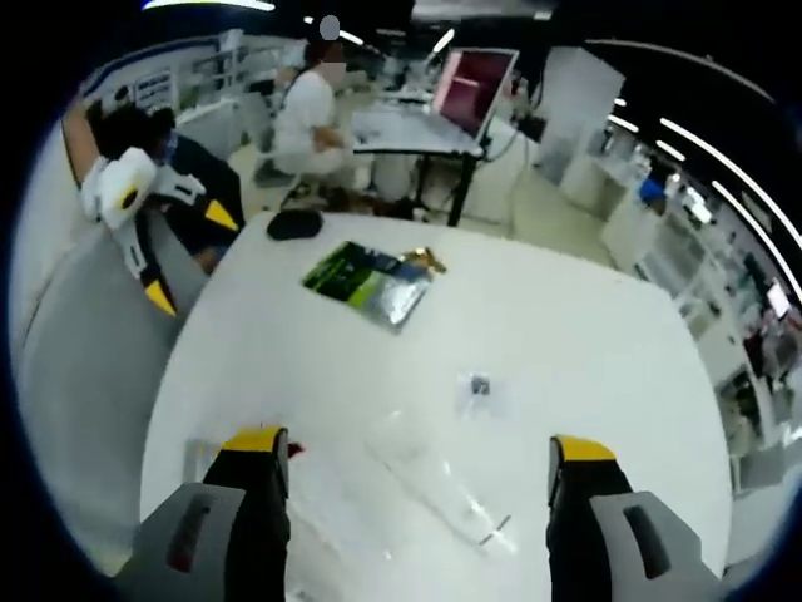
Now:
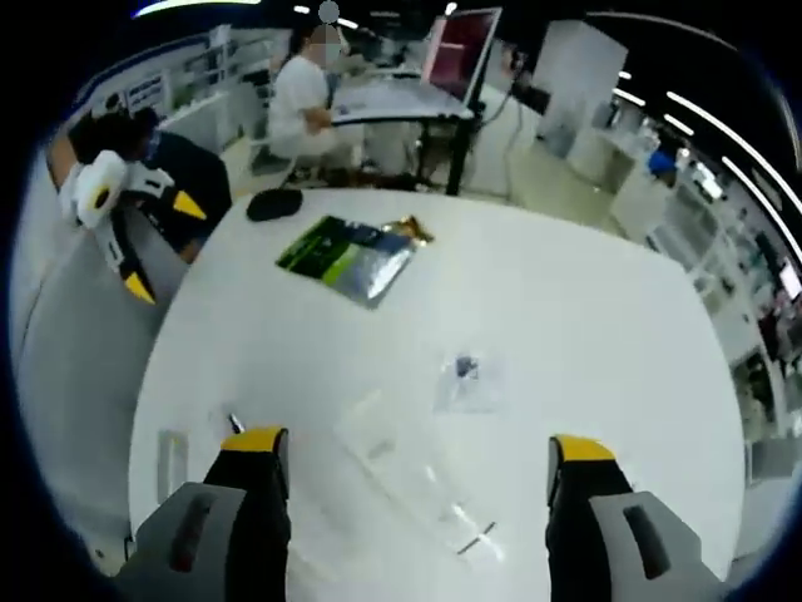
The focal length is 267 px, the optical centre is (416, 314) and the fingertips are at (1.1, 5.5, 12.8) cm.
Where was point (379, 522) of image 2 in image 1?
[406, 518]
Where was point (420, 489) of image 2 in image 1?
[442, 491]
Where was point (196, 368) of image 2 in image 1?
[217, 379]
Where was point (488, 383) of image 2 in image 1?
[499, 399]
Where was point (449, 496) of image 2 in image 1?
[469, 495]
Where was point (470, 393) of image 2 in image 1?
[483, 408]
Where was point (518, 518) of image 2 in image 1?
[527, 513]
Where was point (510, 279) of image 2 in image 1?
[515, 308]
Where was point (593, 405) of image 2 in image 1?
[590, 419]
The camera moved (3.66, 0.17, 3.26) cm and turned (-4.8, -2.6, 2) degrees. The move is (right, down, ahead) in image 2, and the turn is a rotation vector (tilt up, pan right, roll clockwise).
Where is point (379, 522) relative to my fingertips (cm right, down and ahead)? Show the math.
Same point in image 1: (406, 518)
Lens distortion: too large to triangulate
Estimated depth: about 16.9 cm
Right of the camera: about -3.1 cm
Down from the camera: about 17.2 cm
Offset = (right, down, depth) - fingertips = (-3.1, 17.2, 16.9) - (1.1, 5.5, 12.8) = (-4.2, 11.7, 4.1) cm
Is that point where the fingertips would close? no
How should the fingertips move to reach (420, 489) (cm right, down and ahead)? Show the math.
Same point in image 1: (442, 491)
Lens distortion: too large to triangulate
Estimated depth: about 18.9 cm
Right of the camera: about 0.3 cm
Down from the camera: about 14.7 cm
Offset = (right, down, depth) - fingertips = (0.3, 14.7, 18.9) - (1.1, 5.5, 12.8) = (-0.8, 9.2, 6.1) cm
Is that point where the fingertips would close? no
